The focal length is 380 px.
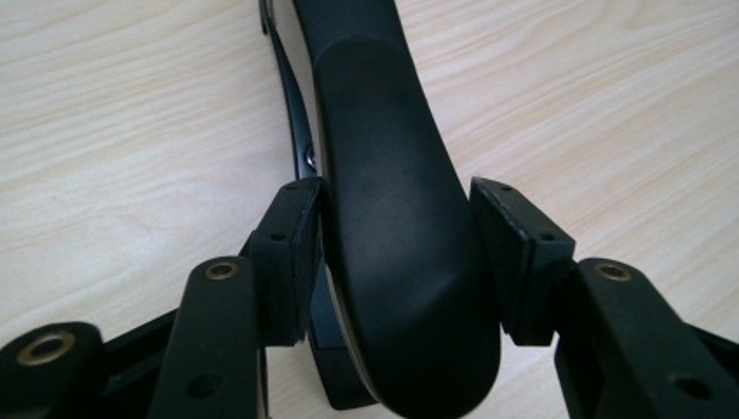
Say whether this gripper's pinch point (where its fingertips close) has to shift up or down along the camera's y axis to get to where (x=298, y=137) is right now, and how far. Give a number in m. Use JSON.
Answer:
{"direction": "up", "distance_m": 0.037}

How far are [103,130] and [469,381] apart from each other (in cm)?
19.5

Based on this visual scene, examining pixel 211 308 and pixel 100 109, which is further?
pixel 100 109

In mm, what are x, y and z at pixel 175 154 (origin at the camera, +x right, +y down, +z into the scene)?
(-94, -27, 182)

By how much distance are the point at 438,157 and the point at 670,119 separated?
0.216m

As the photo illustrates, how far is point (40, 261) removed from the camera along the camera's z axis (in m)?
0.160

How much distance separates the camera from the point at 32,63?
186mm

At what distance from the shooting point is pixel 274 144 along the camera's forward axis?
7.52 inches

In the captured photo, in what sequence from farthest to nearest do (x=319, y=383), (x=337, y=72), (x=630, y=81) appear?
(x=630, y=81) → (x=319, y=383) → (x=337, y=72)

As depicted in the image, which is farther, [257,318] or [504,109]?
[504,109]

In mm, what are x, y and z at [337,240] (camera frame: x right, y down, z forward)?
(-8, 7, 90)

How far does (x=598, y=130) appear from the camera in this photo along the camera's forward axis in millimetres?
222

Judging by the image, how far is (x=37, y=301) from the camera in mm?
155

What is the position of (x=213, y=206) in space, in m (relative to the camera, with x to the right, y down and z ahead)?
(-0.073, -0.001, 0.177)

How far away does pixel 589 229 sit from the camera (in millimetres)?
200

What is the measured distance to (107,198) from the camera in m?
0.172

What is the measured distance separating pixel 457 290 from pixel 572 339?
0.024 meters

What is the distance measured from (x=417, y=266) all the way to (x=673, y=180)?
0.700 feet

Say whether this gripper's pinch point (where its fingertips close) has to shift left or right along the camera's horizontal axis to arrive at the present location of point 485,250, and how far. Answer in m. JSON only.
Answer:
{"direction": "right", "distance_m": 0.019}

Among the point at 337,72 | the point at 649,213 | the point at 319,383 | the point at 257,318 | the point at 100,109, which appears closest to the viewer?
the point at 257,318

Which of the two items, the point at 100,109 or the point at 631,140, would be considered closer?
the point at 100,109

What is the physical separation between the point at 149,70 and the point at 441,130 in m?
0.157

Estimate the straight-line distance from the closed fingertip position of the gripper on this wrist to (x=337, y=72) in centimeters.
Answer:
5.2

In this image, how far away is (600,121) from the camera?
0.735 feet

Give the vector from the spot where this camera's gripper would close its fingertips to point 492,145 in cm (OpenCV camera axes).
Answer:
(5.8, -3.7, 9.6)

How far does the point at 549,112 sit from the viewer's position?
0.724 feet
